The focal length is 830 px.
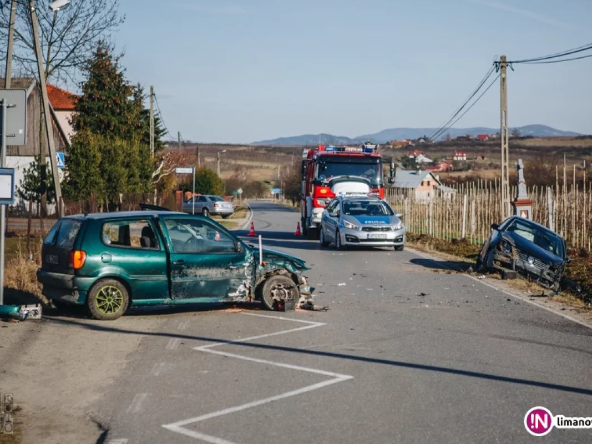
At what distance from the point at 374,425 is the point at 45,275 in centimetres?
702

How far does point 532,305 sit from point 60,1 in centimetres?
1127

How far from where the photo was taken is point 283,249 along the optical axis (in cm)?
2636

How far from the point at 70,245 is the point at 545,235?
1061 cm

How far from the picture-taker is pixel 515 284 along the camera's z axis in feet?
55.5

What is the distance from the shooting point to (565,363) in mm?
8933

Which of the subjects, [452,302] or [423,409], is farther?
[452,302]

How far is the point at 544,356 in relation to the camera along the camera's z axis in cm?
932

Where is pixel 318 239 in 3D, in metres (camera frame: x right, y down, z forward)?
(0.88, 0.69, 32.82)

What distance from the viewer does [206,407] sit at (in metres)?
7.04

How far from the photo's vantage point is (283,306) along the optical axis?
12632mm

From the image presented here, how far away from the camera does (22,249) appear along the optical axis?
76.7 feet

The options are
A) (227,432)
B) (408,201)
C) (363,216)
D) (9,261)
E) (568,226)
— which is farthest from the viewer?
(408,201)

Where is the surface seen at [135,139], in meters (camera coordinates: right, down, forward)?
(-8.30, -4.25, 42.59)

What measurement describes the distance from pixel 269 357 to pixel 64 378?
88.0 inches

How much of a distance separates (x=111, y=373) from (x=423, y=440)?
379 centimetres

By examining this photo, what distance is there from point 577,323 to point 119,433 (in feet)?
25.6

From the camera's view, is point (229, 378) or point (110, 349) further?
point (110, 349)

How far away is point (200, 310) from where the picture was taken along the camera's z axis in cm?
1295

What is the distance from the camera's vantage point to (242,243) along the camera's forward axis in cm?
1262

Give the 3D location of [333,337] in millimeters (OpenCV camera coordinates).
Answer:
(470, 1464, 10455)

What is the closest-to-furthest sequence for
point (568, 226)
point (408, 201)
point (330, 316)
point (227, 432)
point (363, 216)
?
point (227, 432) → point (330, 316) → point (363, 216) → point (568, 226) → point (408, 201)

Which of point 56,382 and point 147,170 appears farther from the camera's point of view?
point 147,170
